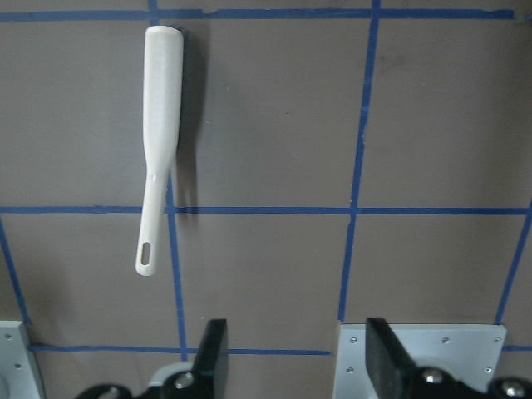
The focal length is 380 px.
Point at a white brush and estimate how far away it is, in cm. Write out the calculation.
Location: (163, 50)
Edges: (154, 271), (164, 26)
Size in the image = √((164 - 154)² + (271 - 26)²) = 245 px
True size ≈ 26.8 cm
Depth = focal length × true size / size in the image = 380 × 26.8 / 245 = 41.6 cm
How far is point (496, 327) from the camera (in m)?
0.583
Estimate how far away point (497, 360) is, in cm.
60.3
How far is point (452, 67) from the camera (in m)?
0.442
